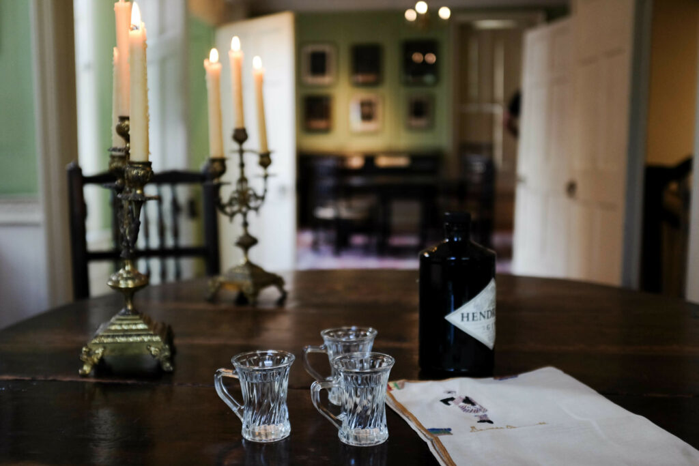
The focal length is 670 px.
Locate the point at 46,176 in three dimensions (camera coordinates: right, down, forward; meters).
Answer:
(-1.21, -0.23, 2.69)

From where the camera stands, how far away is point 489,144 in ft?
29.8

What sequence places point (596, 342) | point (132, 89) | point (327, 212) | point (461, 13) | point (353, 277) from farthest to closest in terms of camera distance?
1. point (461, 13)
2. point (327, 212)
3. point (353, 277)
4. point (596, 342)
5. point (132, 89)

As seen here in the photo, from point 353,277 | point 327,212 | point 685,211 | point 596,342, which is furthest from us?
point 327,212

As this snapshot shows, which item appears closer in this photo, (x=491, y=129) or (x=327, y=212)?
(x=327, y=212)

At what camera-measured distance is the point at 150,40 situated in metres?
4.37

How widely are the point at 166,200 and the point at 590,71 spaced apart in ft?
9.15

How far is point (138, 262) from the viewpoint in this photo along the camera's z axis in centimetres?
414

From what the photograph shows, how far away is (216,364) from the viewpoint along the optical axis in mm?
1094

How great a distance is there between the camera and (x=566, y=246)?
432cm

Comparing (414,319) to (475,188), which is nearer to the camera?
(414,319)

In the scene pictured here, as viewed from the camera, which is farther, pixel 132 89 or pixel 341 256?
pixel 341 256

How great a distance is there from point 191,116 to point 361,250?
3.13 meters

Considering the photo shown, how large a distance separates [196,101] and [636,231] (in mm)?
3126

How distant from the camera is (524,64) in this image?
5312 mm

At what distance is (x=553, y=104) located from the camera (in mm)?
4703

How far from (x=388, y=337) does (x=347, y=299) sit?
0.37 m

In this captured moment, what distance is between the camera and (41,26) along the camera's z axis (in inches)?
103

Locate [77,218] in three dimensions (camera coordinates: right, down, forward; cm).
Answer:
(-73, -4, 181)

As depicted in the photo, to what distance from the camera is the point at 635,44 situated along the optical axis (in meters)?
3.38

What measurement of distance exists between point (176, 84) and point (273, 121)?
0.84 m

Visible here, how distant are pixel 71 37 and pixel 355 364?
2.45 m

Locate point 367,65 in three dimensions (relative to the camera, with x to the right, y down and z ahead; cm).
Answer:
(24, -218, 873)
